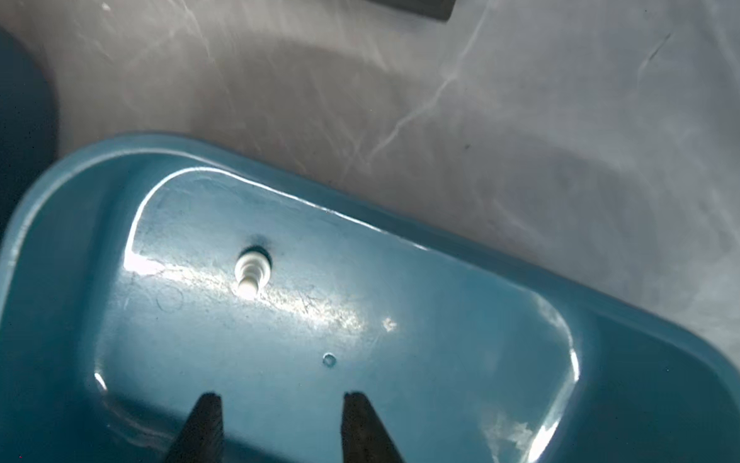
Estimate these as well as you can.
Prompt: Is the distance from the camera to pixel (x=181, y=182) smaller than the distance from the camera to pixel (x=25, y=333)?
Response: No.

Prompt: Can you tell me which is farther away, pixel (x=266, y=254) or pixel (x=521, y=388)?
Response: pixel (x=521, y=388)

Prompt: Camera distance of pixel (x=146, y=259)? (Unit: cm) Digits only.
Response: 18

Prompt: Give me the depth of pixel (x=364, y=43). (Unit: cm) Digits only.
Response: 17

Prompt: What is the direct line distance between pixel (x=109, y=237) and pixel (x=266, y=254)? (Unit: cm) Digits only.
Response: 7

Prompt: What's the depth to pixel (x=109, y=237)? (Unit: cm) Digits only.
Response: 17

